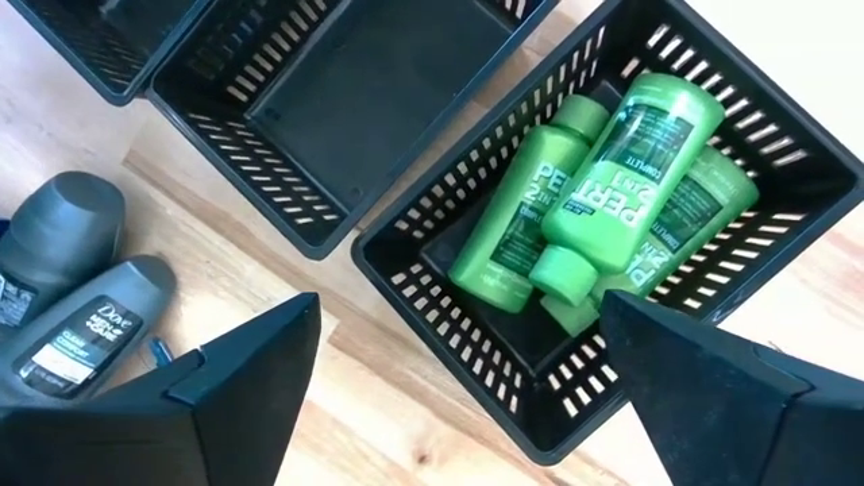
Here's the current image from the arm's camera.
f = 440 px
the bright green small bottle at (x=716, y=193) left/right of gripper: right
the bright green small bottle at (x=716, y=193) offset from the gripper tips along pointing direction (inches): 3.0
